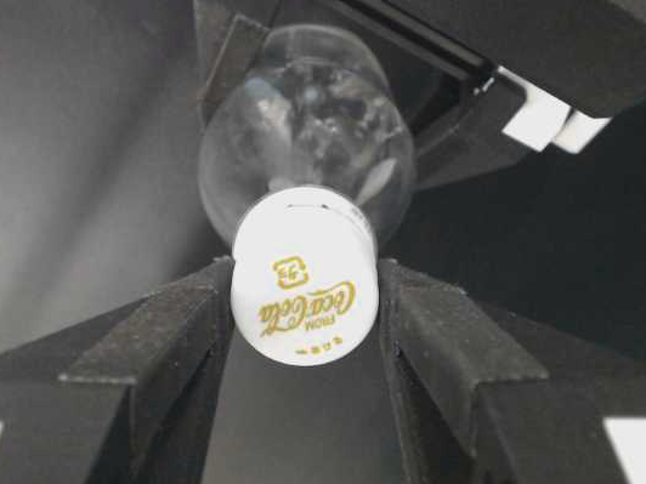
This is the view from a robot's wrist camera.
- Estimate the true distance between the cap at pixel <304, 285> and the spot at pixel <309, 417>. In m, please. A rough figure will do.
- about 0.26m
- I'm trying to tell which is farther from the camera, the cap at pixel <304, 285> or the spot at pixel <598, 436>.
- the cap at pixel <304, 285>
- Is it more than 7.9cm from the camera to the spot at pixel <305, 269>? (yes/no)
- yes
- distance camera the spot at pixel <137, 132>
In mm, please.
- about 342mm
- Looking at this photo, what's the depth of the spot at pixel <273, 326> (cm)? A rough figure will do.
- about 16cm
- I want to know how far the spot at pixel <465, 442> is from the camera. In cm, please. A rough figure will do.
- about 10cm
